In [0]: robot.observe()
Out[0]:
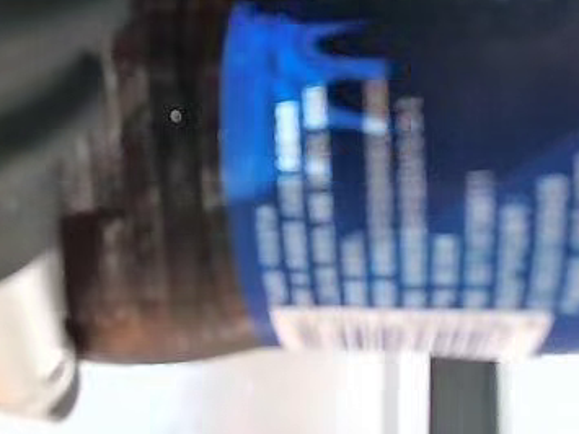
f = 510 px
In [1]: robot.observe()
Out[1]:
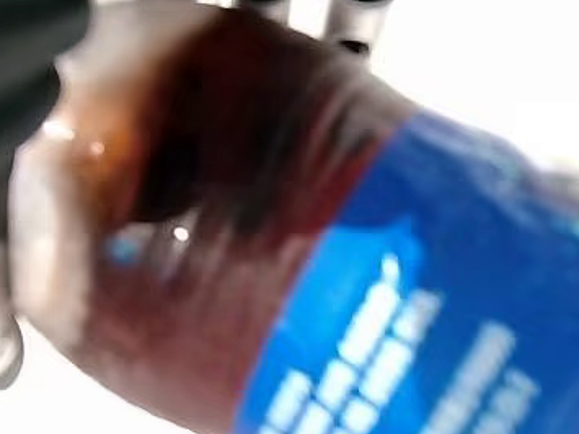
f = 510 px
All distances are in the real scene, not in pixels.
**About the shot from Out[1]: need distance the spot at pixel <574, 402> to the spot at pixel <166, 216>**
approximately 59 millimeters

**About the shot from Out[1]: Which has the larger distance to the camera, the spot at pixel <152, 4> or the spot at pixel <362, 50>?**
the spot at pixel <362, 50>

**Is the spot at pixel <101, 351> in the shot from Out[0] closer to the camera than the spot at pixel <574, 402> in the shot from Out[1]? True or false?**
false

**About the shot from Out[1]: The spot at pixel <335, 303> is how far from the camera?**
approximately 79 millimeters

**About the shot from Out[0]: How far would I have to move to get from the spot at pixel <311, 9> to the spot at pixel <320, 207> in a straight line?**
approximately 31 millimeters

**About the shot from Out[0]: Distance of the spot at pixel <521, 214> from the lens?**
approximately 78 millimeters

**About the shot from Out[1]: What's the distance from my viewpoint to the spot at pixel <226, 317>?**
approximately 81 millimeters

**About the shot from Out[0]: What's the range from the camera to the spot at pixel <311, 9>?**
approximately 83 millimeters

